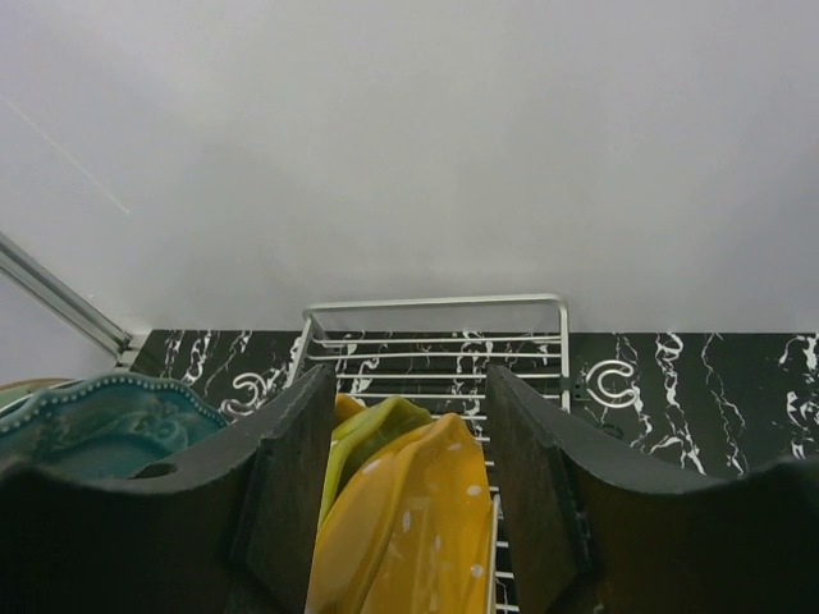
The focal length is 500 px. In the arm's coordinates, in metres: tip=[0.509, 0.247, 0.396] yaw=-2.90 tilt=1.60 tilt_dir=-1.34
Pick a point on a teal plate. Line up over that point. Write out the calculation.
Teal plate: at (109, 425)
Where the gripper would land: below the picture
Gap right in the picture ≈ -0.178 m
Gap up in the picture ≈ 0.043 m
Picture right, in the arm's axes = (cos(yaw), sin(yaw)) = (cos(-2.90), sin(-2.90)) = (-0.971, -0.239)
Picture up, in the arm's axes = (-sin(yaw), cos(yaw)) = (0.239, -0.971)
Move = gap right × picture right + gap up × picture up = -0.178 × (-0.971, -0.239) + 0.043 × (0.239, -0.971) = (0.183, 0.001) m
Target = tip + move = (0.509, 0.247) + (0.183, 0.001) = (0.692, 0.248) m
Length of the move = √(0.183² + 0.001²) = 0.183 m
Already lined up (within 0.02 m)? 0.183 ≥ 0.02, so no
